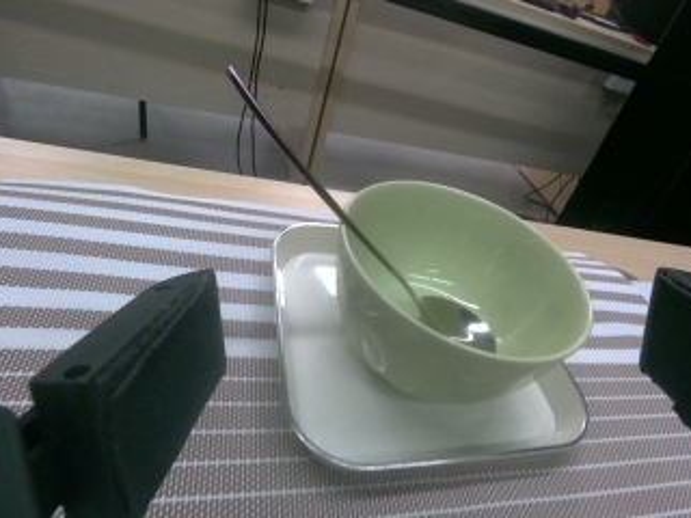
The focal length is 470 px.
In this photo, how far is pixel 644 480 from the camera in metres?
0.221

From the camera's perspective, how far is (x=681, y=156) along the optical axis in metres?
1.167

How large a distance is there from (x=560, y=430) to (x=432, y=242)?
0.380ft

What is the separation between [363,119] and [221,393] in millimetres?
1366

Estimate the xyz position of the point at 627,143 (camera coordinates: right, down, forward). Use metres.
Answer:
(0.760, -0.312, 1.195)

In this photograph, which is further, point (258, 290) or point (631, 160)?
point (631, 160)

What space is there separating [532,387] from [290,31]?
1.228 meters

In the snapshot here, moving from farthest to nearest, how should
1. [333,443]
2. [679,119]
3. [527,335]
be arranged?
[679,119]
[527,335]
[333,443]

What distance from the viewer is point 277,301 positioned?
9.19 inches

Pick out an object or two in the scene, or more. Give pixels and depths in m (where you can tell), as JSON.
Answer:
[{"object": "bowl", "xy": [463, 292], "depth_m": 0.263}, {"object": "metal spoon", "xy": [471, 333]}, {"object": "white square dish", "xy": [437, 415], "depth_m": 0.216}]

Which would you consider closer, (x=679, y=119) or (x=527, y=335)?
(x=527, y=335)

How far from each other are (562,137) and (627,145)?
0.484 m

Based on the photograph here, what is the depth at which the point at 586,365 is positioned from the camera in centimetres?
27.5

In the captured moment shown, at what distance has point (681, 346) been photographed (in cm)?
7.4

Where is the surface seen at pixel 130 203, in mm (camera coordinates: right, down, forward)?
(-127, -33, 289)

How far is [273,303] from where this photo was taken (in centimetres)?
25.2

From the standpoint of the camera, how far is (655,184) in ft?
4.035

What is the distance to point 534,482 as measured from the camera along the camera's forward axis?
20.6cm
